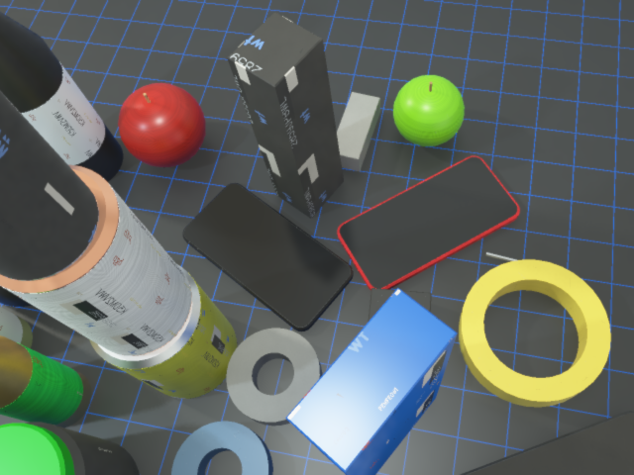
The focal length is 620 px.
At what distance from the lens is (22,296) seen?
28.8cm

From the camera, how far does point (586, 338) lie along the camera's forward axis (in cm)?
44.2

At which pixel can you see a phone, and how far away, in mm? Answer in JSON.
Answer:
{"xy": [427, 223], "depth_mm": 513}

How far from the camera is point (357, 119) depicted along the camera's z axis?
0.549 meters

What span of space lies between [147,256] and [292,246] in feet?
0.676

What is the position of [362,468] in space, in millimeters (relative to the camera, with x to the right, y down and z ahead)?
(24, 125, 331)

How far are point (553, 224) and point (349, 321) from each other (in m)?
0.191

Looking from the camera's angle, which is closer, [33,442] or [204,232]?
[33,442]

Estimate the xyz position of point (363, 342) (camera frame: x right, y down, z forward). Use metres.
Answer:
(0.023, 0.052, 0.303)

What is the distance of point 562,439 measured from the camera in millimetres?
429

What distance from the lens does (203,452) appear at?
17.54 inches

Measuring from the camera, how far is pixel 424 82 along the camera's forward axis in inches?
20.30

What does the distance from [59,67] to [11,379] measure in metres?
0.233

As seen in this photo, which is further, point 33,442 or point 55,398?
point 55,398

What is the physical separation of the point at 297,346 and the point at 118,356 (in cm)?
13.6

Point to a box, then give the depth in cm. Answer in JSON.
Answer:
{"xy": [290, 111], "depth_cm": 40.5}

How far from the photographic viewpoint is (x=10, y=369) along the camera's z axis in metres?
0.395

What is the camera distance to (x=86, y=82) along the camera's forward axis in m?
0.629
